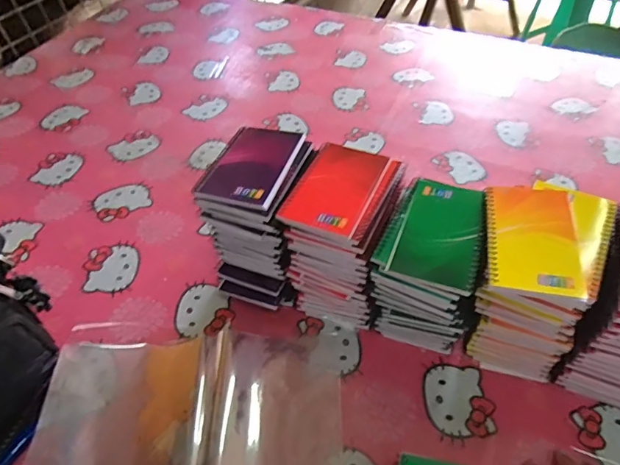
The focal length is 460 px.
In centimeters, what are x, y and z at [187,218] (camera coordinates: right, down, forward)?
(-18.1, -2.0, 70.1)

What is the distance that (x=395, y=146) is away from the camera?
31.36 inches

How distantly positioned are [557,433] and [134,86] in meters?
0.929

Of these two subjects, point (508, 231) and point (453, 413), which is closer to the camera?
point (508, 231)

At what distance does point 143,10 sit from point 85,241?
79.7cm

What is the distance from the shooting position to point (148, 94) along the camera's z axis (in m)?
0.934

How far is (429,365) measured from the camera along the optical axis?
519 millimetres

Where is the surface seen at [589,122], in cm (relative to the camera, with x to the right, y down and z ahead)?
(51.1, -20.1, 79.9)

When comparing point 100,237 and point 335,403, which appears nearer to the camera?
point 335,403

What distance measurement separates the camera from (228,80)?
3.150 feet

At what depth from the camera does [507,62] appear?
0.958 metres

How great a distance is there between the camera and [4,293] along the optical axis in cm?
47.4

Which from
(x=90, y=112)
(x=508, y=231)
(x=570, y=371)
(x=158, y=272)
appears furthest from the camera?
(x=90, y=112)

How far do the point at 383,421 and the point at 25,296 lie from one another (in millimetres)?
402

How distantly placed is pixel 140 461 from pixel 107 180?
44.9 cm

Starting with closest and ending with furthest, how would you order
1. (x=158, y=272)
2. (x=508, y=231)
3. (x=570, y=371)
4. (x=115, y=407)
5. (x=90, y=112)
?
(x=508, y=231) → (x=570, y=371) → (x=115, y=407) → (x=158, y=272) → (x=90, y=112)

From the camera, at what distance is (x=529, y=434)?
0.463m

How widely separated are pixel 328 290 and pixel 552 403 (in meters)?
0.275

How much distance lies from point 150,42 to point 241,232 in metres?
0.778

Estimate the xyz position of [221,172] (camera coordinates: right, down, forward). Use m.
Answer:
(-0.098, -0.068, 0.527)

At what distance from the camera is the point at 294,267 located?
52.7 centimetres

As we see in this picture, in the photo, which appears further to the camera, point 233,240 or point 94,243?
point 94,243

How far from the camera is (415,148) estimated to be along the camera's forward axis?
79.1cm
